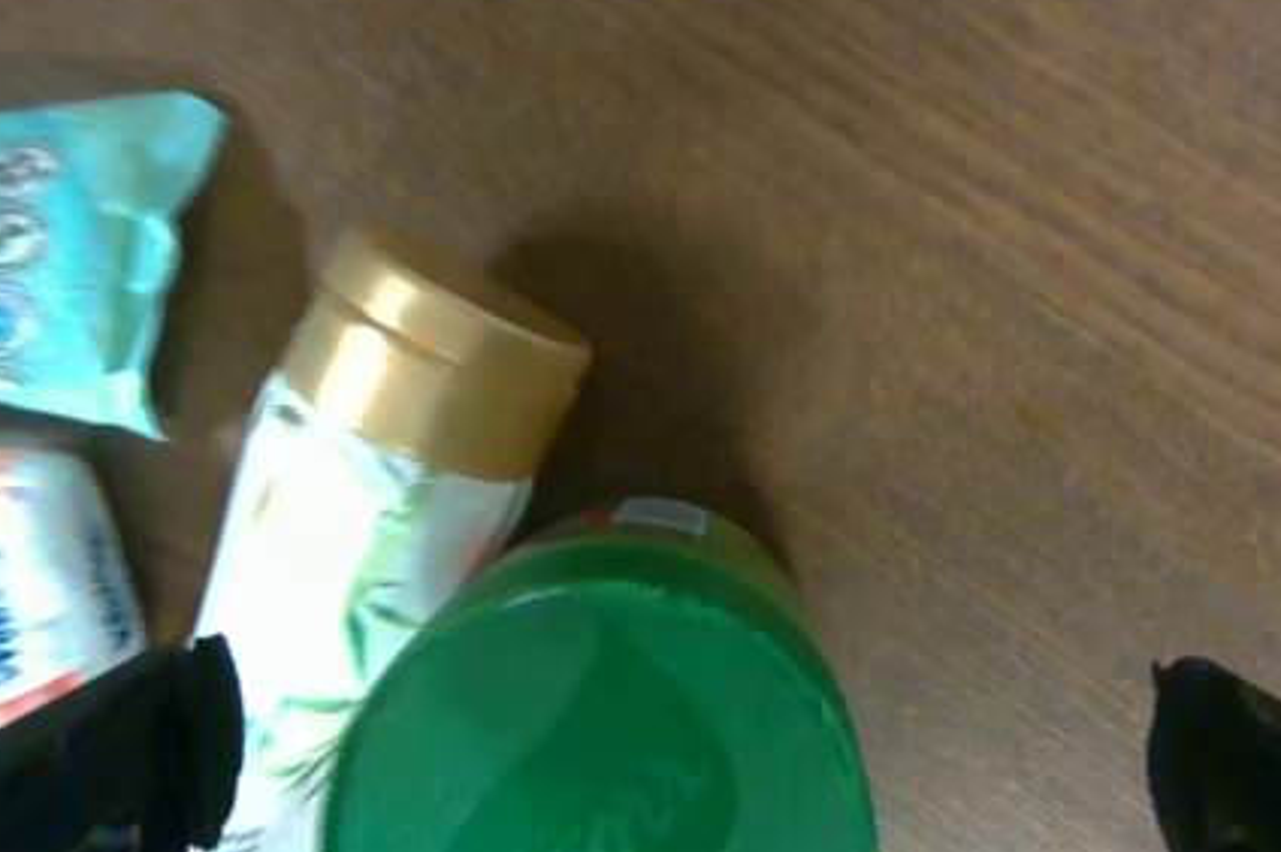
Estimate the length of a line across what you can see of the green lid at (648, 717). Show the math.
Physical span ≈ 5.6 cm
Edge pixels: (361, 717), (847, 717)
Span in pixels = 847 − 361 = 486 px
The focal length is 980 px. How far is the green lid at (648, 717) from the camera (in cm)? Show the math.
Depth = focal length × physical span / span in pixels = 980 × 5.6 / 486 = 11.3 cm
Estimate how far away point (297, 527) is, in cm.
15.1
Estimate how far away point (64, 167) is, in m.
0.182
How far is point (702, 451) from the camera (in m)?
0.198
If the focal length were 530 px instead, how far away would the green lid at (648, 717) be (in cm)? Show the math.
Depth = focal length × physical span / span in pixels = 530 × 5.6 / 486 = 6.1 cm
